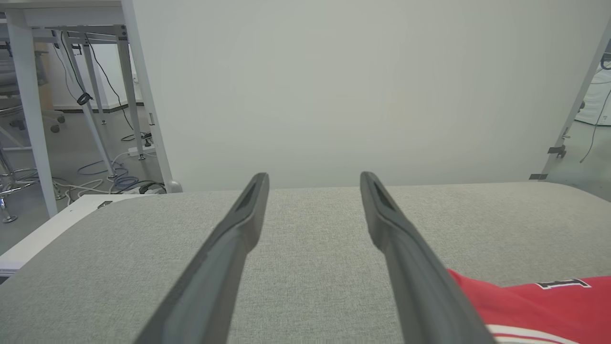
**please estimate depth for the spot at pixel (81, 298)
A. 24.7cm
B. 16.9cm**
A

**50cm — is the spot at pixel (57, 279) closer than that to the camera?
A. Yes
B. No**
A

**So which is further, the spot at pixel (533, 216) or the spot at pixel (491, 39)?
A. the spot at pixel (491, 39)
B. the spot at pixel (533, 216)**
A

**how far the spot at pixel (81, 298) from the spot at pixel (109, 193)
A. 112.5cm
B. 196.3cm**
A

**Identify the one closer to the camera: the spot at pixel (173, 219) or the spot at pixel (109, 193).
A. the spot at pixel (173, 219)
B. the spot at pixel (109, 193)**
A

**how far between the spot at pixel (136, 117) and the spot at pixel (57, 279)
A. 61.7cm
B. 296.1cm
C. 135.1cm
D. 28.1cm**
C

**Give the depth of the spot at pixel (136, 117) relative to the camera.
A. 192.0cm
B. 135.9cm**
B

